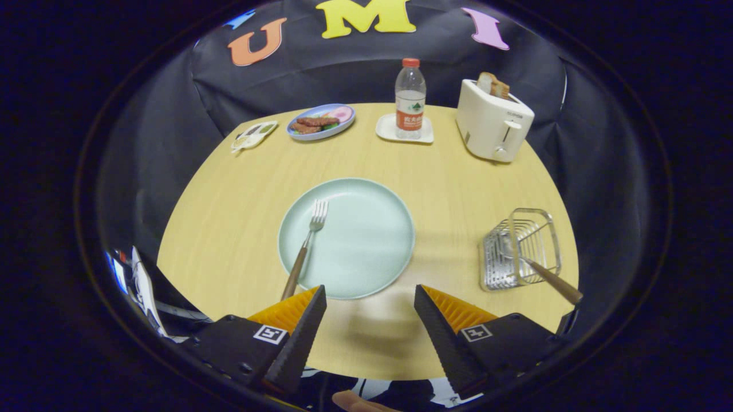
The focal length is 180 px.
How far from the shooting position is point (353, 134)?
0.45 meters

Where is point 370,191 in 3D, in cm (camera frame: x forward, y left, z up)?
(31.4, 0.3, 3.5)

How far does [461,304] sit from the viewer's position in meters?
0.10

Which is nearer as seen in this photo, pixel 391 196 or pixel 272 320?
pixel 272 320

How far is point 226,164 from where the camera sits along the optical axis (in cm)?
44.3

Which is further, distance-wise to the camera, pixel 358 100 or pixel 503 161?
pixel 358 100

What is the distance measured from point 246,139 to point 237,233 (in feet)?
1.35

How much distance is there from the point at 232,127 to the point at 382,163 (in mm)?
981

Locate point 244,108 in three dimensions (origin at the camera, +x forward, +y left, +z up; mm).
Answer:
(619, 649, 594)

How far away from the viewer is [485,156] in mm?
347

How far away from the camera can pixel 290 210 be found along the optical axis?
29.1 cm

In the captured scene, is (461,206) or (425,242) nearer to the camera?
(425,242)

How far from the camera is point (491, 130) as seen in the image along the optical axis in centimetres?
28.1

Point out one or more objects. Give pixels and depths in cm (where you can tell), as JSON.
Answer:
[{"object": "worktop", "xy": [229, 217], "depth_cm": 32.3}, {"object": "fork", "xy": [304, 248], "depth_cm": 25.8}, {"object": "plate", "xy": [366, 251], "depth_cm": 26.7}, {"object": "spoon", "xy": [538, 269]}, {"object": "wire cutlery holder", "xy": [517, 251]}]

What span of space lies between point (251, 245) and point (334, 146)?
320mm

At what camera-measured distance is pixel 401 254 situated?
0.25 metres

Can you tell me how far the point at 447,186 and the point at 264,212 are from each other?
0.36 metres

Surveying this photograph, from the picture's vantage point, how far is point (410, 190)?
0.33 metres
